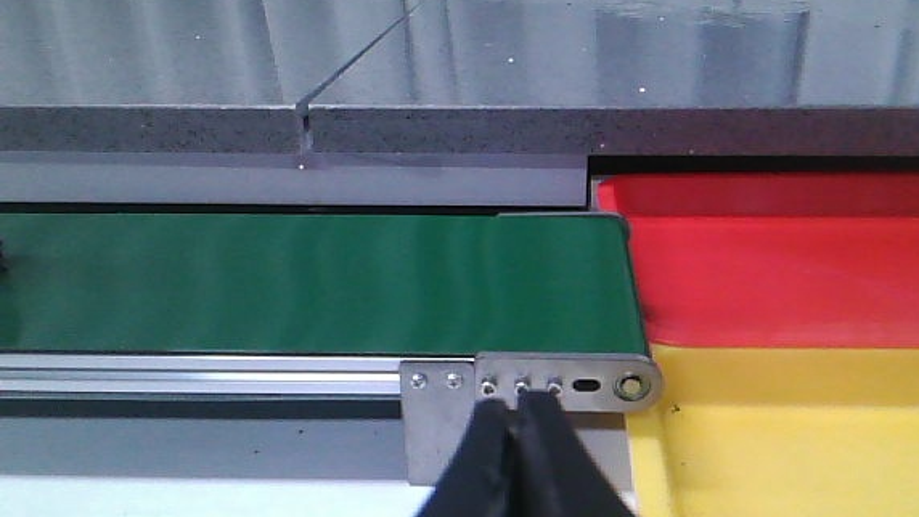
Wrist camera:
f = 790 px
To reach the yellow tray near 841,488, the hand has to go right.
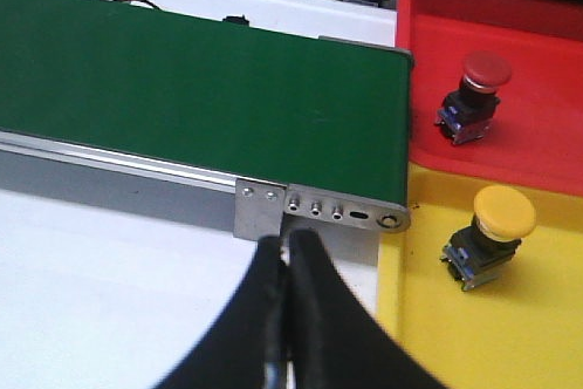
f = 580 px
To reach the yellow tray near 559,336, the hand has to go right.
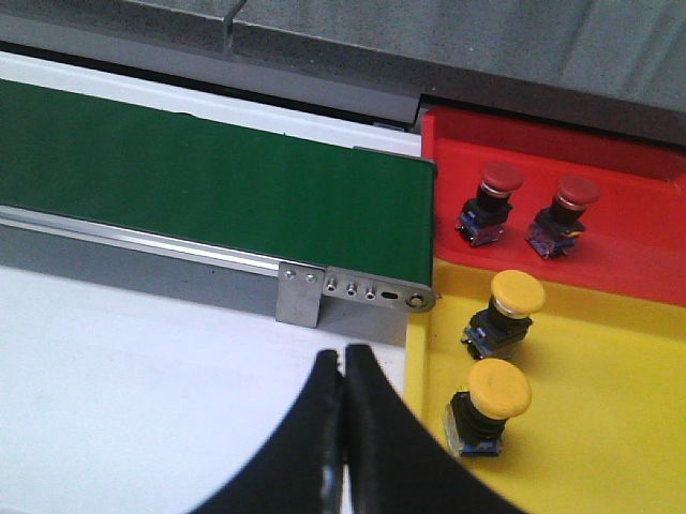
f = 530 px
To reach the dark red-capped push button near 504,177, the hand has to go right.
